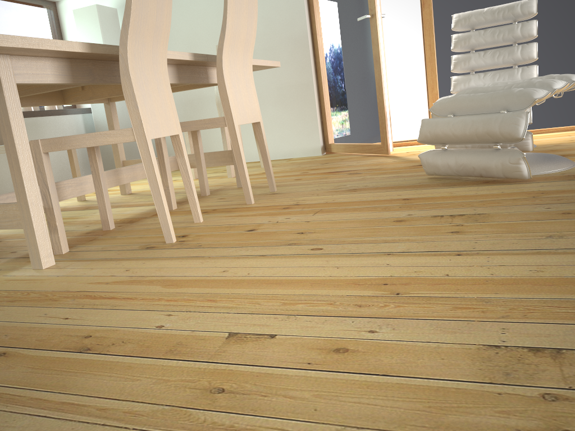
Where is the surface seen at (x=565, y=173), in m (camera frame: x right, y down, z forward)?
(1.24, -0.12, 2.22)

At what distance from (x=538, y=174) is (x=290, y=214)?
115 centimetres

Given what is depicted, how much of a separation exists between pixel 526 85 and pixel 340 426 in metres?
2.08

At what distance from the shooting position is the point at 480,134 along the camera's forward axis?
86.5 inches

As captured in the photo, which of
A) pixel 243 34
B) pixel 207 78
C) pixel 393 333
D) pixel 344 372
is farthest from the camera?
pixel 207 78

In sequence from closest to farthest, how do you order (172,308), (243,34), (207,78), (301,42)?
1. (172,308)
2. (243,34)
3. (207,78)
4. (301,42)

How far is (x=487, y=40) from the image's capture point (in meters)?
3.50

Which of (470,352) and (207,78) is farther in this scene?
(207,78)

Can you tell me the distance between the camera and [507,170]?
6.99 ft

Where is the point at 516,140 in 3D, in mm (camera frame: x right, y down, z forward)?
(963, -252, 2089)

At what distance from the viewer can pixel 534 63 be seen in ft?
12.6

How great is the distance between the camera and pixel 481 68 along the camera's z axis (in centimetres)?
353

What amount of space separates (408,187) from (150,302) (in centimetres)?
147

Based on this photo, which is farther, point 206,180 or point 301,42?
point 301,42

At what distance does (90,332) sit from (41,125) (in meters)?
3.69

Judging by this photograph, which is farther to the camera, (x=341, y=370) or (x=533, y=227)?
(x=533, y=227)

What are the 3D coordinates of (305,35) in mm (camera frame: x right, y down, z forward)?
(150, -1403, 4232)

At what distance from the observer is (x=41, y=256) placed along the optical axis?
170cm

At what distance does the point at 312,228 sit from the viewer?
1805 millimetres

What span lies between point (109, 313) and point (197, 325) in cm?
27

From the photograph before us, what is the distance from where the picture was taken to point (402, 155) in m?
3.63

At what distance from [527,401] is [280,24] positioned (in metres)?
4.04

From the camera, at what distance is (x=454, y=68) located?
11.8ft
